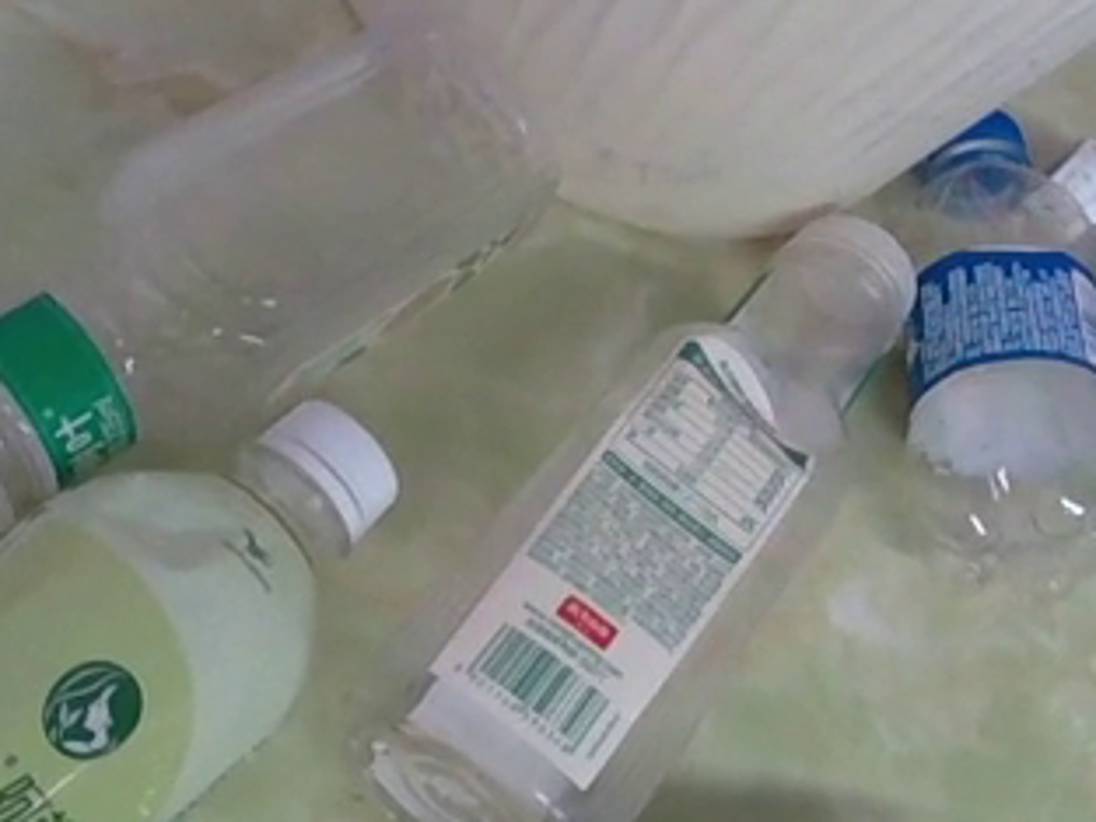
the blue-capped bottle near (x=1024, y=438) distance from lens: 15 inches
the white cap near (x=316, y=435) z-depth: 11 inches
